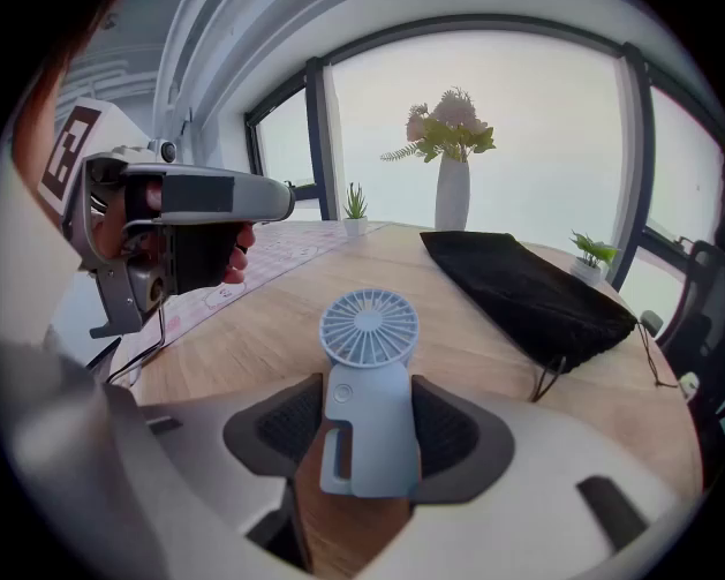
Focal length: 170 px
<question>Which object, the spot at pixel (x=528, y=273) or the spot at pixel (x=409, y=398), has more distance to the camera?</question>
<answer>spot at pixel (x=528, y=273)</answer>
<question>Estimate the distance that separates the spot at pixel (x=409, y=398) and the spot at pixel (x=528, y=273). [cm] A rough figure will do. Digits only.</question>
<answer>29</answer>
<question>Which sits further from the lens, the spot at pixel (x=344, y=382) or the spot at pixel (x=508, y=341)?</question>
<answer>spot at pixel (x=508, y=341)</answer>
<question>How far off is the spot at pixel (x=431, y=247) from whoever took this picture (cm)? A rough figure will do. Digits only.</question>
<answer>32</answer>
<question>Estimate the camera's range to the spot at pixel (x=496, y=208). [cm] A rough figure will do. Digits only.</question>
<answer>66</answer>
